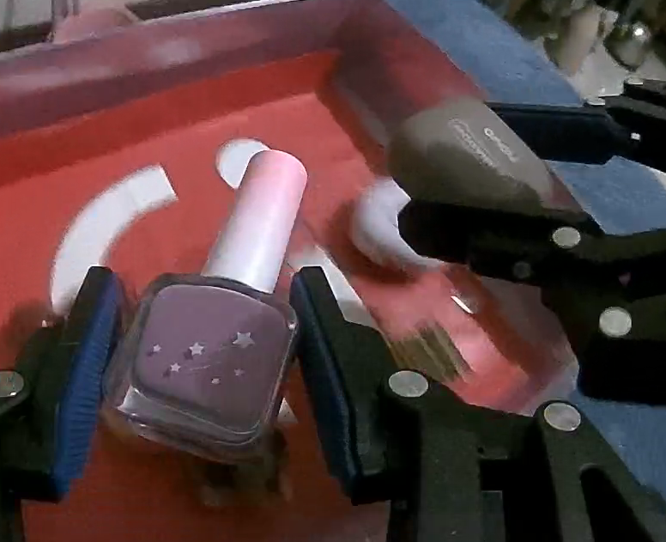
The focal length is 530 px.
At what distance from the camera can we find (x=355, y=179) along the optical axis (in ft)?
0.925

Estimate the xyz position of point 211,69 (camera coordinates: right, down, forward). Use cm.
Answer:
(-6.0, -10.1, 24.7)

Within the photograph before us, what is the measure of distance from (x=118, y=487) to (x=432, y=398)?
0.145 metres

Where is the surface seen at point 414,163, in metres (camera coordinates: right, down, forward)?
(0.023, -0.029, 0.144)

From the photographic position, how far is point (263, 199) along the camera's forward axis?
126 mm

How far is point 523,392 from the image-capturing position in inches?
9.44

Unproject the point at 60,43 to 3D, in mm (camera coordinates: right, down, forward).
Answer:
(-113, -93, 185)

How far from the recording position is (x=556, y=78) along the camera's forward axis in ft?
1.376

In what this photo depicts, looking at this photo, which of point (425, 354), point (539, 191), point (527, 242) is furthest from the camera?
point (425, 354)

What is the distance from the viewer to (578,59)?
1.833m

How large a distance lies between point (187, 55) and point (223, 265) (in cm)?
16.0

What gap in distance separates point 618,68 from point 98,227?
2462 mm

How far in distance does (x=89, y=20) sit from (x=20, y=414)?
1.398 metres

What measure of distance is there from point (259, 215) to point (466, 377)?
0.160m

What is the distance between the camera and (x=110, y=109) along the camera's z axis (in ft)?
0.733

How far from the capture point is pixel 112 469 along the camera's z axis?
181 millimetres

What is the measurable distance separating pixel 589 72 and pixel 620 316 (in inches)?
87.62

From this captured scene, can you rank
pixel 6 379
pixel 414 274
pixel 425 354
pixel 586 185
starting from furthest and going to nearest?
pixel 586 185
pixel 414 274
pixel 425 354
pixel 6 379

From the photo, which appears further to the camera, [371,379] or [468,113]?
[468,113]

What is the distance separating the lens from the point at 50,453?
6.7 centimetres

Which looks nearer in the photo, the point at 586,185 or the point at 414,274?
the point at 414,274

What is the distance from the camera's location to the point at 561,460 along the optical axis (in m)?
0.072

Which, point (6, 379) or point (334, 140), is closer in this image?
point (6, 379)
